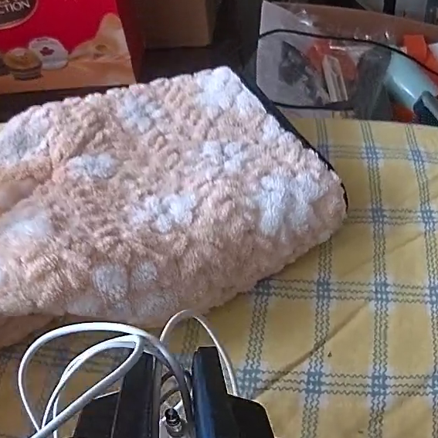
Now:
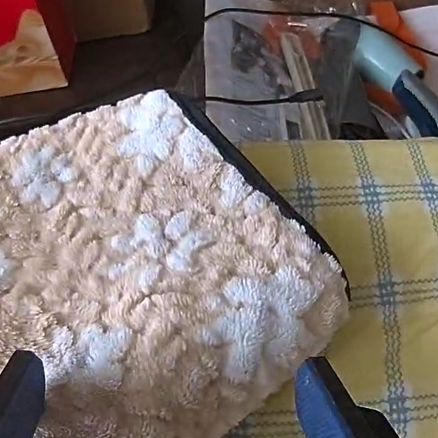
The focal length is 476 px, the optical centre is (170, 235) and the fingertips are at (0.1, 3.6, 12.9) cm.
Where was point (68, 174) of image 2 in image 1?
[157, 114]
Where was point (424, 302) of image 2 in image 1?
[405, 224]
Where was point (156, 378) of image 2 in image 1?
[214, 220]
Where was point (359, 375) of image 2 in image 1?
[352, 266]
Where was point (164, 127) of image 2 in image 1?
[227, 89]
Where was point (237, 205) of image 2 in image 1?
[273, 140]
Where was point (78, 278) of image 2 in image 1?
[163, 172]
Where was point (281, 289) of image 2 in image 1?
[299, 184]
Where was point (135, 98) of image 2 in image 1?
[207, 71]
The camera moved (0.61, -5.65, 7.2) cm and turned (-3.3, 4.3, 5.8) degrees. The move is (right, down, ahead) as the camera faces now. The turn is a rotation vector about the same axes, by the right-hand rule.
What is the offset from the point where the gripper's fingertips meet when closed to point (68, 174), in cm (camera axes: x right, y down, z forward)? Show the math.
In image 1: (157, 114)
Lens distortion: small
Corrected for the turn = (157, 114) rotated by (3.3, -4.3, -5.8) degrees = (107, 87)
Parallax in y = 87 − 174 = -87 px
Pixels from centre = 87 − 235 = -148 px
Depth = (focal length × move down − pixels from centre × move ahead) / parallax = (476 × (-5.65) − (-148) × 7.2) / (-87) = (-2689.4 − (-1065.6)) / (-87) = -1623.8 / (-87) = 18.7 cm
Right of the camera = (x − centre x) × depth / focal length = (68 − 170) × 18.7 / 476 = -4.0 cm
Down from the camera = (y − centre y) × depth / focal length = (174 − 235) × 18.7 / 476 = -2.4 cm
From the fingertips = (right, down, depth) − fingertips = (-4.0, -2.4, 18.7) − (0.1, 3.6, 12.9) = (-4.1, -6.0, 5.8) cm
Is that point where the fingertips would close? no
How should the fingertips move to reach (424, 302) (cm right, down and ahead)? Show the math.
In image 1: (405, 224)
Lens distortion: too large to triangulate
Estimated depth ≈ 16.4 cm
Right of the camera ≈ 9.8 cm
Down from the camera ≈ 2.6 cm
From the fingertips = (right, down, depth) − fingertips = (9.8, 2.6, 16.4) − (0.1, 3.6, 12.9) = (9.7, -1.0, 3.5) cm
Is that point where the fingertips would close? no
